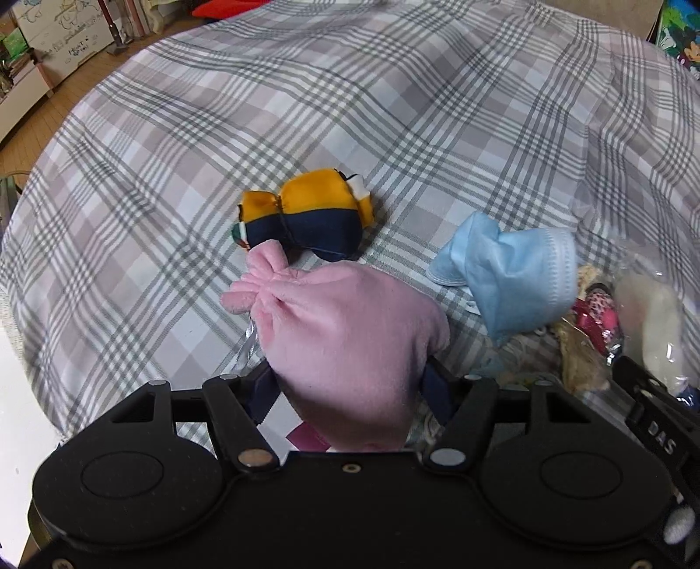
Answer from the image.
- Locate the pink plush pouch and estimate the distance from the camera (cm). Not visible? Then just say NOT_FOUND.
- column 346, row 333, 11.6 centimeters
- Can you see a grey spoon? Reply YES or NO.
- NO
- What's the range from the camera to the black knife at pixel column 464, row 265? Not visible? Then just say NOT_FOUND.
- NOT_FOUND
- how far between the spot at column 523, row 96 and the spot at column 170, row 75
- about 42.3 centimeters
- State how much farther from the camera the spot at column 117, row 276 is than the spot at column 622, row 367.
- about 7.1 centimeters
- Locate the yellow-and-navy stuffed toy and estimate the distance from the camera (cm). Not visible? Then just say NOT_FOUND.
- column 306, row 215, 19.6 centimeters
- What's the depth of the plaid bed cover at pixel column 184, row 145 in this frame? Not visible? Then just say NOT_FOUND.
- about 24.0 centimeters
